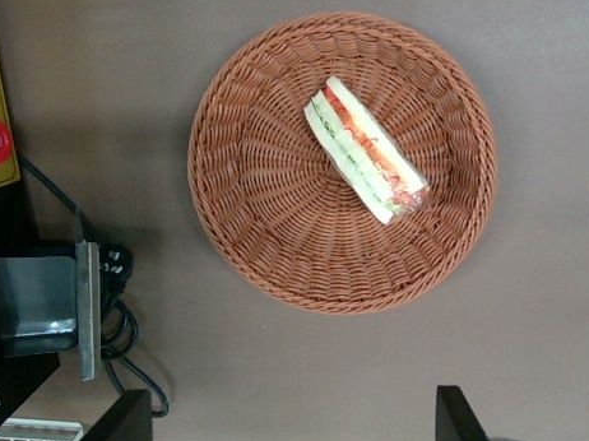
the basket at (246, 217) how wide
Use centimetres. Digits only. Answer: 29.2
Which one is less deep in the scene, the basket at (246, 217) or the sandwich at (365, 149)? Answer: sandwich
